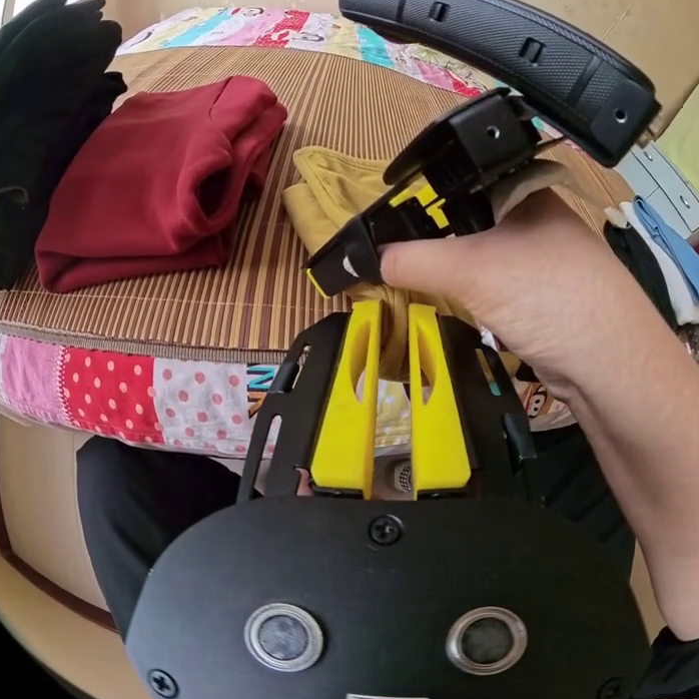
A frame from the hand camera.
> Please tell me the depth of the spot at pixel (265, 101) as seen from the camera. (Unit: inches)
10.0in
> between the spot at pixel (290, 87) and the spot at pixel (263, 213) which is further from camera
The spot at pixel (290, 87)
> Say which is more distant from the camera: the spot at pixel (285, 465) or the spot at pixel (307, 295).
The spot at pixel (307, 295)
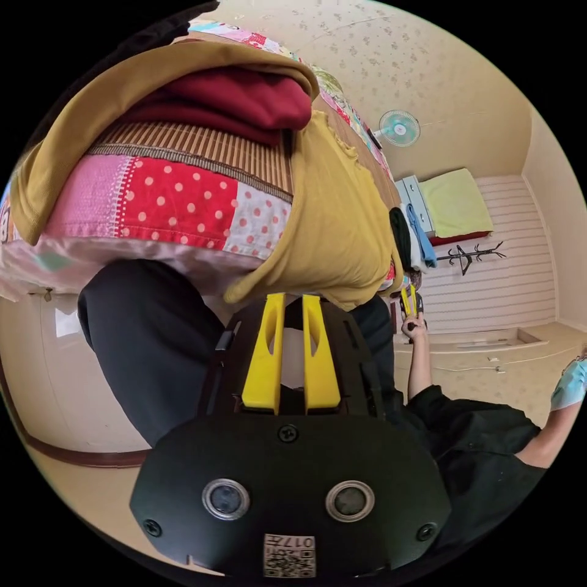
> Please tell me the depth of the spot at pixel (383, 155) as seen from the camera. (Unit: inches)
45.2in
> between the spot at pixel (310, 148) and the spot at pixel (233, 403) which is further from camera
The spot at pixel (310, 148)
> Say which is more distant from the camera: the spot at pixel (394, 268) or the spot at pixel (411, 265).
The spot at pixel (411, 265)
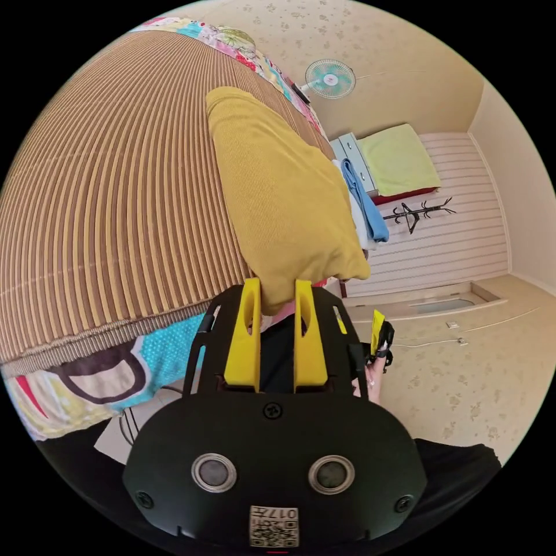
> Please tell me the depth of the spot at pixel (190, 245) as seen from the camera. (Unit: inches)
4.6in
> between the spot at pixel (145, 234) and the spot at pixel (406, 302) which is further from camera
The spot at pixel (406, 302)
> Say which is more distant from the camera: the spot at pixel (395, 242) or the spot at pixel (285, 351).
The spot at pixel (395, 242)
